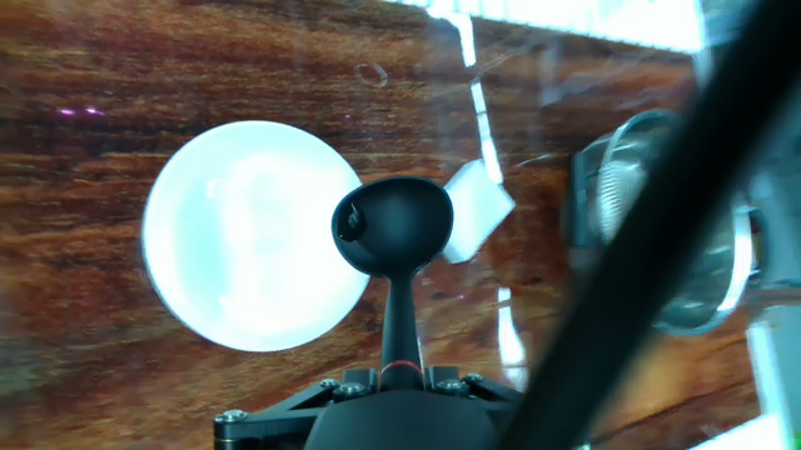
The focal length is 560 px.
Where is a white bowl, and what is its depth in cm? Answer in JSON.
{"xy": [257, 283], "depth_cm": 51.3}
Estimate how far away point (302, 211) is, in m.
0.53
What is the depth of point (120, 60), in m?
0.48
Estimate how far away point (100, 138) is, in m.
0.47
